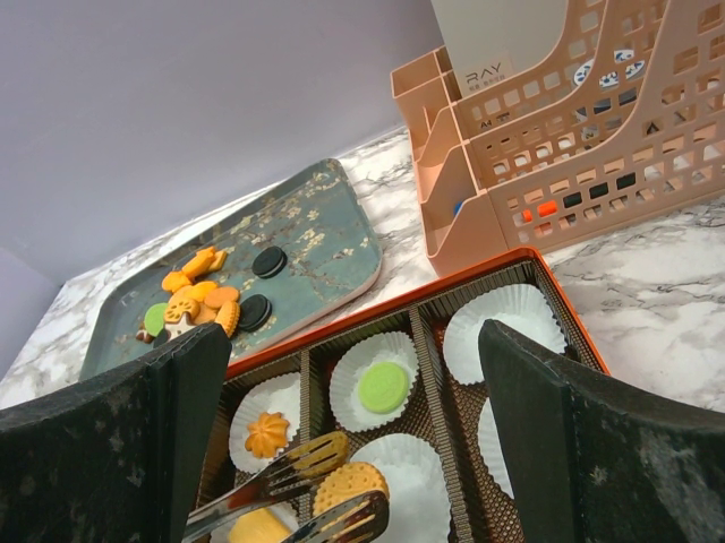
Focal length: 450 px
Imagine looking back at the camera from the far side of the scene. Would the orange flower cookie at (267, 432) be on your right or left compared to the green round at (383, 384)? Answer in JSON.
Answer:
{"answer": "right"}
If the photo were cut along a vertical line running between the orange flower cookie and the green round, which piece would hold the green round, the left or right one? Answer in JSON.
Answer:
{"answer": "right"}
